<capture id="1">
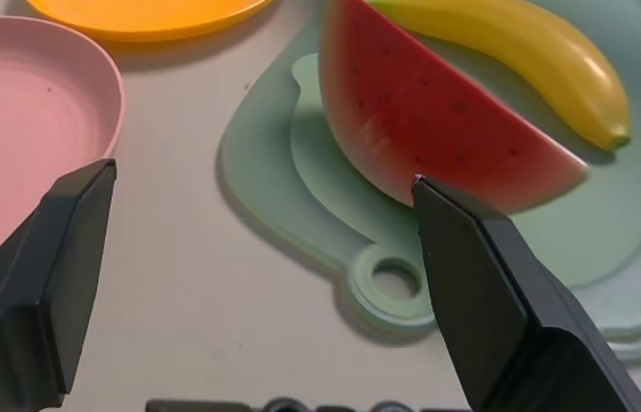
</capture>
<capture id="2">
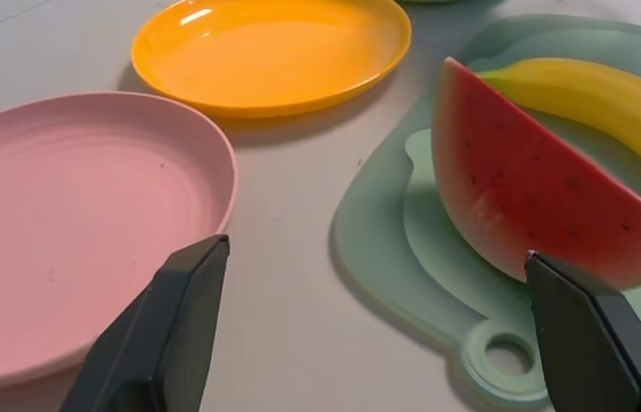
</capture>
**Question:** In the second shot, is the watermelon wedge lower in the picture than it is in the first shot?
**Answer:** yes

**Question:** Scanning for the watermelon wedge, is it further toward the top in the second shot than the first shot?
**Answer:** no

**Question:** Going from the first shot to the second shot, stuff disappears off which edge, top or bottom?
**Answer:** bottom

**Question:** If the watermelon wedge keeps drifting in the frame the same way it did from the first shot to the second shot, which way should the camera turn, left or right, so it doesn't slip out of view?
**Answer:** right

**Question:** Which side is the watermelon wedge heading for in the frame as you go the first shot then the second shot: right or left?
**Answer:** right

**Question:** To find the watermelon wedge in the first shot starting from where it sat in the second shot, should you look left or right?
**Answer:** left

